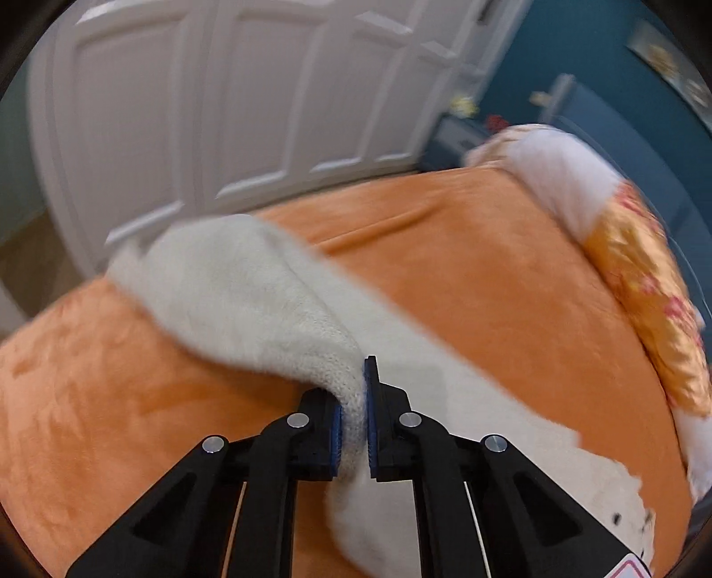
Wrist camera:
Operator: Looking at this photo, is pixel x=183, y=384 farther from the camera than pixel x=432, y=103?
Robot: Nope
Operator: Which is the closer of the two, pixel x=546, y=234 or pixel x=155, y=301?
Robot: Pixel x=155, y=301 is closer to the camera.
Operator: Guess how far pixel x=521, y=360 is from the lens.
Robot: 0.215 meters, roughly.
